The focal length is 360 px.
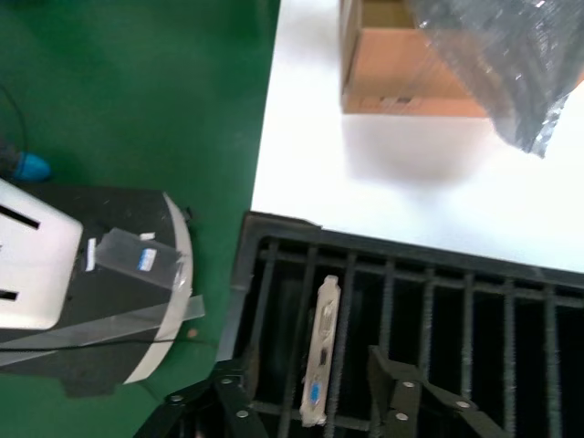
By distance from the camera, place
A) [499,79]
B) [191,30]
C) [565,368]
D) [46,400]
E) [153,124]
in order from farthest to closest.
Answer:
1. [191,30]
2. [153,124]
3. [46,400]
4. [565,368]
5. [499,79]

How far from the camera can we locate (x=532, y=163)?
53.4 cm

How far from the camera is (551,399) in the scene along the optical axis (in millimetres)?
319

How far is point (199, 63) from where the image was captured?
1.470m

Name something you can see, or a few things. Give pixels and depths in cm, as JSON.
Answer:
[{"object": "worktop", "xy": [392, 164], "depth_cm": 53.7}, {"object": "box", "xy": [401, 74], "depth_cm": 46.9}, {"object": "black container", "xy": [275, 237], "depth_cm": 35.3}, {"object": "graphics card", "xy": [319, 350], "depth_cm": 33.8}, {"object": "hanging packaging", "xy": [502, 64], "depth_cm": 22.2}]

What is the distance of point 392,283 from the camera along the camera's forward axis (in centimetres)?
35.8

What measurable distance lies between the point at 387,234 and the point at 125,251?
73.6 cm

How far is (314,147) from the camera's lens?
21.55 inches

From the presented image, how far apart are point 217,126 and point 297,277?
3.579 ft

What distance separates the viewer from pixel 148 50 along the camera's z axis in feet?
4.903

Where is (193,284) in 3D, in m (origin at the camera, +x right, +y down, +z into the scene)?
(-0.328, 0.207, 1.173)

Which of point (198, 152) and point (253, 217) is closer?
point (253, 217)

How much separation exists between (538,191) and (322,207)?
0.320m

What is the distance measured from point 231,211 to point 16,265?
2.093 feet

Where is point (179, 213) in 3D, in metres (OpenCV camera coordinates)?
(-0.340, -0.022, 1.060)

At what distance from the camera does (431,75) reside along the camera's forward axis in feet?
1.539

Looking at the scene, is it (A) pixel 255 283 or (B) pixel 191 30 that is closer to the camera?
(A) pixel 255 283

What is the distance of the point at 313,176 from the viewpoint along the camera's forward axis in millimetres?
532
